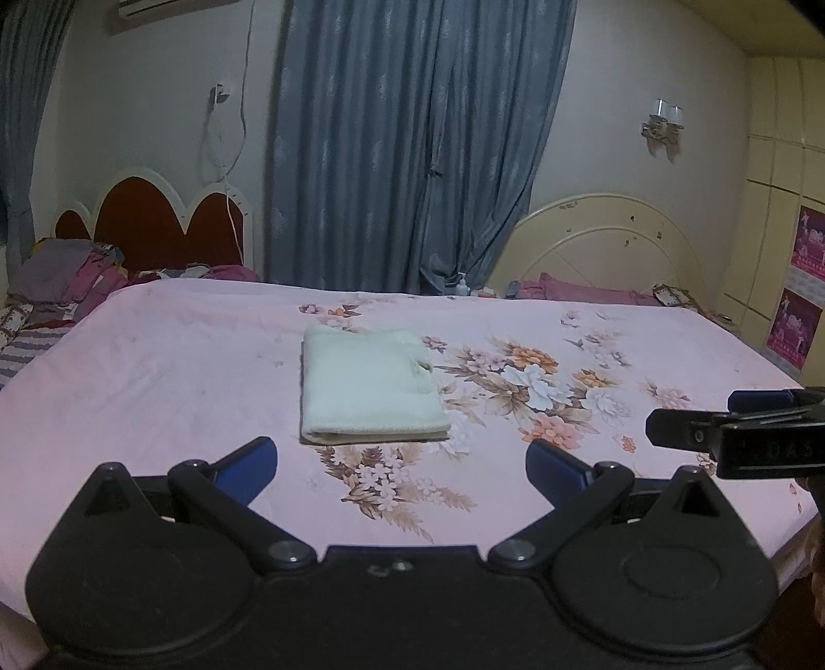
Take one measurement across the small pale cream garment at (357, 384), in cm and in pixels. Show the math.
Real span ≈ 18.5 cm
Opposite edges: (301, 384), (437, 384)
Span in pixels = 437 - 301 = 136 px
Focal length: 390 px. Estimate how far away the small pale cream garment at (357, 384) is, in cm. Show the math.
Depth = focal length * real span / span in pixels = 390 * 18.5 / 136 = 53.1 cm
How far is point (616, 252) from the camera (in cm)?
202.1
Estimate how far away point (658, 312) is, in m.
1.019
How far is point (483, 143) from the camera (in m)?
1.710
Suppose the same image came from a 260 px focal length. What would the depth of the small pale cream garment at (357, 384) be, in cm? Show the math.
Depth = focal length * real span / span in pixels = 260 * 18.5 / 136 = 35.4 cm
